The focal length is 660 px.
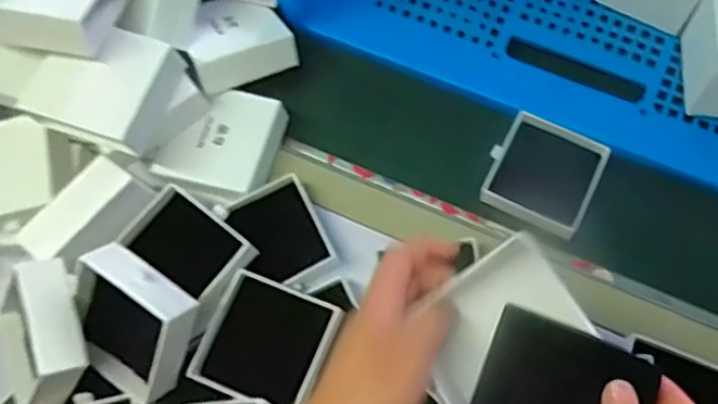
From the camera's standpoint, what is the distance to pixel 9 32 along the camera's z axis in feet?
1.812

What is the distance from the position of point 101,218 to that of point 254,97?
16.5 centimetres

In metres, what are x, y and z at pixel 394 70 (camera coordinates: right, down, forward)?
(0.035, -0.126, 0.621)

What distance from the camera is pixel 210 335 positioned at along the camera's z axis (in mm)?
548

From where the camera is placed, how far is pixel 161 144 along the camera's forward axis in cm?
61.8

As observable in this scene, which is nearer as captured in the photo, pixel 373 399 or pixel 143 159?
pixel 373 399

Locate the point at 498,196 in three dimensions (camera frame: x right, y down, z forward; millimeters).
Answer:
(127, -6, 589)

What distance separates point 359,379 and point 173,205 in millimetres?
290

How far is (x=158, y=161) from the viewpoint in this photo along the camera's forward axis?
620 mm

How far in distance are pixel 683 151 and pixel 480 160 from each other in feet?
0.620

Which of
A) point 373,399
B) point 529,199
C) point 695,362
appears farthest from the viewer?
point 529,199

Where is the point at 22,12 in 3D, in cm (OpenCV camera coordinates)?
(-25.3, -14.6, 53.3)

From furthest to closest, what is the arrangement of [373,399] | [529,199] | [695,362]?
[529,199] > [695,362] > [373,399]

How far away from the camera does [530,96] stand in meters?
0.610

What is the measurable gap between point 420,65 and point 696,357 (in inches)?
14.06

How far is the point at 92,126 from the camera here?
0.537 meters

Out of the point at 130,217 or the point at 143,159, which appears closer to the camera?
the point at 130,217

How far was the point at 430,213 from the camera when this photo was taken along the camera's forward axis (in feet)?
2.043

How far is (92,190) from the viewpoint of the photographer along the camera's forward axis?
551 mm

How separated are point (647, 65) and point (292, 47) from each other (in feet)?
1.126

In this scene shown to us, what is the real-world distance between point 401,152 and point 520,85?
0.433 ft

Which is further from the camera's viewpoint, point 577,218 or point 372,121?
point 372,121

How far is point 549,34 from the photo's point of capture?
63.4cm
